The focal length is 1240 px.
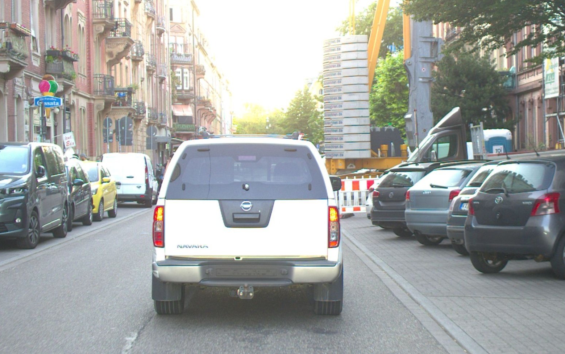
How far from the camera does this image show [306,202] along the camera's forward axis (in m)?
11.1

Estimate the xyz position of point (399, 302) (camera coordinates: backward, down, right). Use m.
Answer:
(-13.50, 1.35, 1.27)

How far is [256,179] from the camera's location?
1261cm

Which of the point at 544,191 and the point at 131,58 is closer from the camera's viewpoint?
the point at 544,191

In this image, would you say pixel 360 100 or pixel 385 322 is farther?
pixel 360 100

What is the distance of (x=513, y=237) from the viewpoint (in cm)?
1519

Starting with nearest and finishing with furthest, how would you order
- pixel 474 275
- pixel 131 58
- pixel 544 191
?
pixel 544 191 < pixel 474 275 < pixel 131 58

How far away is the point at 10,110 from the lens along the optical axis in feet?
126

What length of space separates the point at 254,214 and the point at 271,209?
0.17 meters

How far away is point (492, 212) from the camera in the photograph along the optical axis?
15.6 metres

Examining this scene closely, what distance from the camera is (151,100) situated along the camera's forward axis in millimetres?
76646

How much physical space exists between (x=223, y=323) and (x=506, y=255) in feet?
18.6

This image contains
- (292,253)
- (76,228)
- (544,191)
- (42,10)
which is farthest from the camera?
(42,10)

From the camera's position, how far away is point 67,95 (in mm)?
42494

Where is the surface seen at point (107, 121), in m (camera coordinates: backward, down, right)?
(-57.48, -2.53, -8.10)

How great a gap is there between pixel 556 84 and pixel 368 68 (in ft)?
45.5

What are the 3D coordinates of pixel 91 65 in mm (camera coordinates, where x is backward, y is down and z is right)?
(-54567, -4838, -8372)

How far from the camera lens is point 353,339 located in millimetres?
10748

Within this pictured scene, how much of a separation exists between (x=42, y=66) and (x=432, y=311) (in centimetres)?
3199

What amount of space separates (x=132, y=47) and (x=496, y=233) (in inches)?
1902

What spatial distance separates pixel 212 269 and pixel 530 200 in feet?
18.0

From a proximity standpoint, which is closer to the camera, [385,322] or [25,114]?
[385,322]

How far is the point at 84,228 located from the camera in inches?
1038
